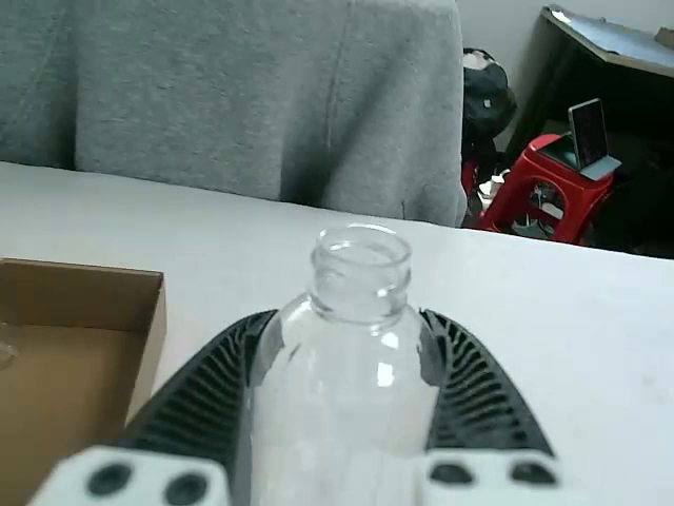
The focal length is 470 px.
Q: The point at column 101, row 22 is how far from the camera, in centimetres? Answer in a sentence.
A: The point at column 101, row 22 lies at roughly 34.3cm from the camera.
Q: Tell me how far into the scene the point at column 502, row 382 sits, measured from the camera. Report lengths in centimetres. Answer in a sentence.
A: Along the camera's viewing axis, the point at column 502, row 382 is 9.8cm out.
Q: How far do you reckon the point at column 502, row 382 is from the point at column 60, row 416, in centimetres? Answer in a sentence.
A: The estimated distance from the point at column 60, row 416 to the point at column 502, row 382 is 25.8cm.
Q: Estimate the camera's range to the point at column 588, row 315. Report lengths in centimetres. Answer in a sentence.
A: The point at column 588, row 315 sits 43.7cm from the camera.
